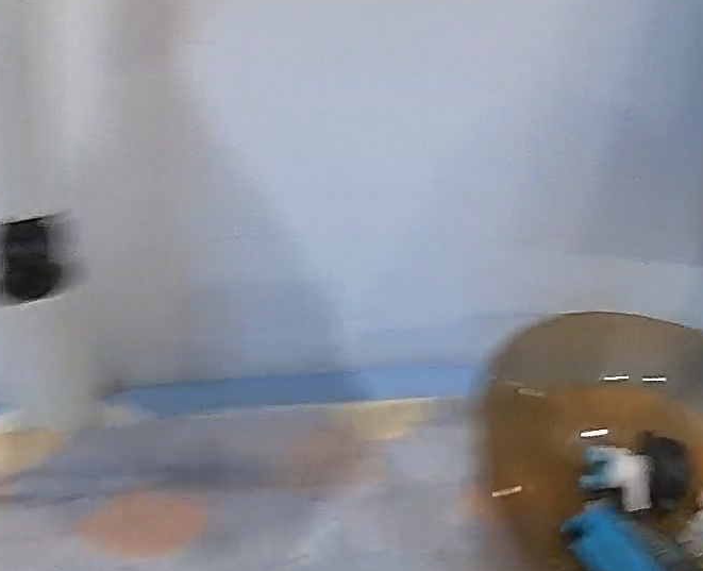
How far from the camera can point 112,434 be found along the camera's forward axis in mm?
282

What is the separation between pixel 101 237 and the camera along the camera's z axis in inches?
13.00

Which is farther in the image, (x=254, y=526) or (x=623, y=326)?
(x=623, y=326)

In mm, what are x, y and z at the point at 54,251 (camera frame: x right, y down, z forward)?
(-123, -19, 254)

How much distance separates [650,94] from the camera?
36.4 centimetres

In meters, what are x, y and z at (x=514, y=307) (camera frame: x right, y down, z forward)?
(0.107, 0.013, 0.425)

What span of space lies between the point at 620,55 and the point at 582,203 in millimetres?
99

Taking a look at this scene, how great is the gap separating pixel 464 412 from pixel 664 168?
21.2cm

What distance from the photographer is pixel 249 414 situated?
31.5cm

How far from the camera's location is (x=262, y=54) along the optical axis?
1.010ft

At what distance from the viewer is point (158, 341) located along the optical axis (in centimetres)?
36.9

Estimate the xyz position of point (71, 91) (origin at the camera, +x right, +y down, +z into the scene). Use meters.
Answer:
(-0.134, -0.100, 0.291)

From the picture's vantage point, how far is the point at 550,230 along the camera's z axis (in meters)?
0.401

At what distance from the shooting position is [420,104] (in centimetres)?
34.1

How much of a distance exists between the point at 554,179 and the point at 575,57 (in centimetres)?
7.7

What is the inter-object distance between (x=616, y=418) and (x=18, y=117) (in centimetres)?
36.9

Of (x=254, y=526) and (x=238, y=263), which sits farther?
(x=238, y=263)

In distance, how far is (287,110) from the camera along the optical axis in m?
0.325

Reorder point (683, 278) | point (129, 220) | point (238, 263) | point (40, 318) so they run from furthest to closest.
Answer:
1. point (683, 278)
2. point (238, 263)
3. point (129, 220)
4. point (40, 318)

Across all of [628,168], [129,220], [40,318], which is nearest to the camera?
[40,318]

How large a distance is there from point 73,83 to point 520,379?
26.9 cm

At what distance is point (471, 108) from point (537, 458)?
0.195 metres

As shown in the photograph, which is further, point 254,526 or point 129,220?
point 129,220
